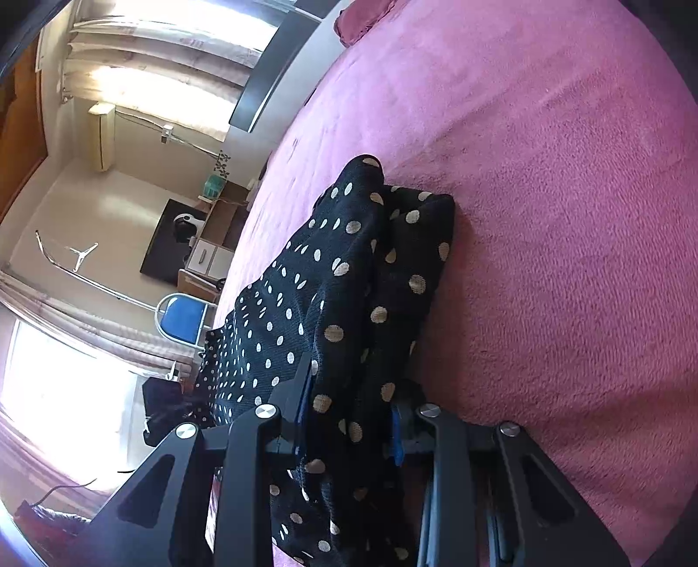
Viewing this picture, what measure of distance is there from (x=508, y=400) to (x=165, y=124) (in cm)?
247.9

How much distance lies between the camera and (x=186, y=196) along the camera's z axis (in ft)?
7.197

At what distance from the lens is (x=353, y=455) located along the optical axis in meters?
0.085

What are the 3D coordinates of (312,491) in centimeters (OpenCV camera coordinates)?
(-1.2, 7.8, 8.0)

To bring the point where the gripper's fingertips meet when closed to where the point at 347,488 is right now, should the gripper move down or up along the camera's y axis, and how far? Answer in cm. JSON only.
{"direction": "down", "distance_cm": 3.8}

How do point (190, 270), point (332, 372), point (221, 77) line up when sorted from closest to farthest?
point (332, 372) → point (221, 77) → point (190, 270)

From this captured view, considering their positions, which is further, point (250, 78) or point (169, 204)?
point (169, 204)

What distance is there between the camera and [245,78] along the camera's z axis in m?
1.163

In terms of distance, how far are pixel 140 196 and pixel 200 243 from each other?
1.109 meters

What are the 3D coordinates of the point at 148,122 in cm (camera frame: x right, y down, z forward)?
(-161.6, -138.5, 144.0)

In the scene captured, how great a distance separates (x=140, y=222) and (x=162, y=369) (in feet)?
4.645

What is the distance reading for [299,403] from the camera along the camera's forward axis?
0.273 ft

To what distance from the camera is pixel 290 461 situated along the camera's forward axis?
64mm

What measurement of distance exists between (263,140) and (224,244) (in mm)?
861

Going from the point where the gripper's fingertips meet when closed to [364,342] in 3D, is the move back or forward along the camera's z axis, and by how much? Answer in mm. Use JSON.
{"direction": "back", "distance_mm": 29}

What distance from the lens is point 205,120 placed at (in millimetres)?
1475

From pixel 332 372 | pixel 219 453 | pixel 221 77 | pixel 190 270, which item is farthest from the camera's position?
pixel 190 270

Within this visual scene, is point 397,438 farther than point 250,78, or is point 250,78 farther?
point 250,78

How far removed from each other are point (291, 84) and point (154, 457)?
1.697 metres

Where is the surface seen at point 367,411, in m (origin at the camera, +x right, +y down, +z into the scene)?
(0.009, 0.044, 0.089)

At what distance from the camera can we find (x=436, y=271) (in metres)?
0.107

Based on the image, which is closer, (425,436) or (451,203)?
(425,436)

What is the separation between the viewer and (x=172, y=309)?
1.455m

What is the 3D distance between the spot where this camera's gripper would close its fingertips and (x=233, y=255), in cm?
204.0

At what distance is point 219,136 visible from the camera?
1624 millimetres

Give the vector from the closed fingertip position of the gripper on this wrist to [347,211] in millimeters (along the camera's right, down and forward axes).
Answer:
(1, -75, 2)

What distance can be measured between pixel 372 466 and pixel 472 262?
8.8 cm
